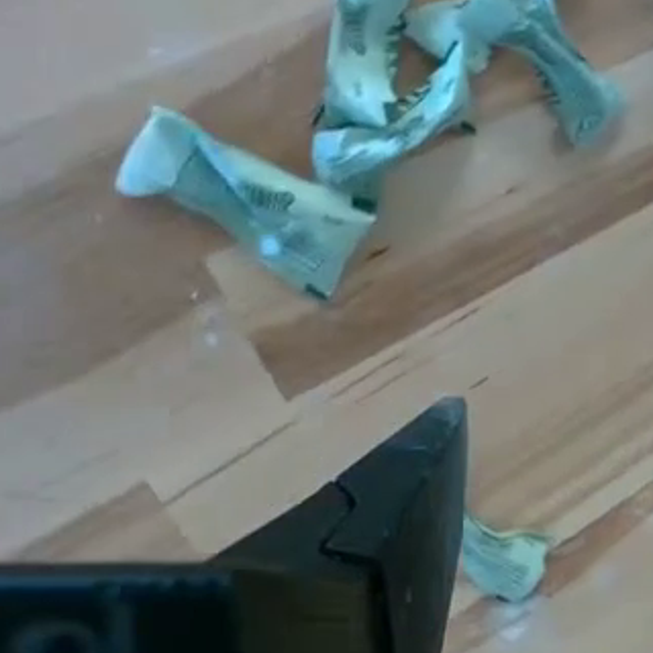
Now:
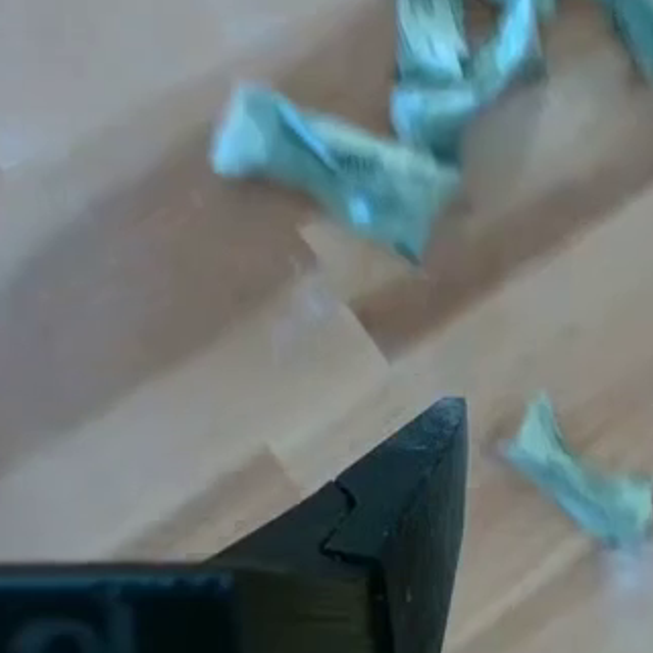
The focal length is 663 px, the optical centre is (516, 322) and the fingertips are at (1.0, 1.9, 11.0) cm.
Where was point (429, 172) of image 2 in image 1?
[345, 213]
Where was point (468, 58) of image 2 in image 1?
[394, 106]
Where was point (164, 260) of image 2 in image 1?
[53, 276]
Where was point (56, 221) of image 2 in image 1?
out of view
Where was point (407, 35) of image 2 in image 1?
[335, 77]
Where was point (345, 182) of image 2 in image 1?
[256, 215]
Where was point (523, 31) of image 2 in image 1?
[453, 86]
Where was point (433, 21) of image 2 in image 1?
[364, 66]
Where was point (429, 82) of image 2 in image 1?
[352, 126]
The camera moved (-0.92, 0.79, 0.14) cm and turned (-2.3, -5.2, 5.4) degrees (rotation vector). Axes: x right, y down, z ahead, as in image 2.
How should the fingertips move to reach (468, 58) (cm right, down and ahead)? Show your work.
In image 1: (394, 106)
Lens distortion: small
Without the rotation = (394, 106) rotated by (2.3, 5.2, -5.4) degrees = (433, 89)
Disparity in x = 433 - 468 = -35 px
Pixels from centre = 433 - 516 = -83 px
Depth = (focal length * move right - pixels from centre * move ahead) / disparity = (663 * (-0.92) - (-83) * 0.14) / (-35) = (-609.96 - (-11.62)) / (-35) = -598.34 / (-35) = 17.1 cm
Right of the camera = (x - centre x) * depth / focal length = (468 - 516) * 17.1 / 663 = -1.2 cm
Down from the camera = (y - centre y) * depth / focal length = (58 - 322) * 17.1 / 663 = -6.8 cm
From the fingertips = (right, down, depth) - fingertips = (-1.2, -6.8, 17.1) - (1.0, 1.9, 11.0) = (-2.2, -8.7, 6.1) cm
Would closing now pinch that exact spot? no
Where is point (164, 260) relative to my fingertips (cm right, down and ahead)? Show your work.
In image 1: (53, 276)
Lens distortion: small, but there's too little parallax to triangulate reliably
Depth ≈ 16.4 cm
Right of the camera = (x - centre x) * depth / focal length = (164 - 516) * 16.4 / 663 = -8.7 cm
Down from the camera = (y - centre y) * depth / focal length = (260 - 322) * 16.4 / 663 = -1.5 cm
From the fingertips = (right, down, depth) - fingertips = (-8.7, -1.5, 16.4) - (1.0, 1.9, 11.0) = (-9.7, -3.4, 5.4) cm
Would closing now pinch that exact spot? no
